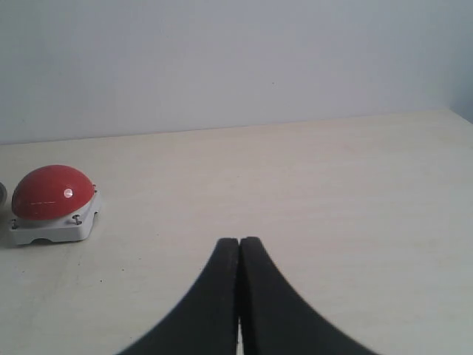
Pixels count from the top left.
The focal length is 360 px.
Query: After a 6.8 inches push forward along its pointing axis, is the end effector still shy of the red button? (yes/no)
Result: yes
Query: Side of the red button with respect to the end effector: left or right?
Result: left
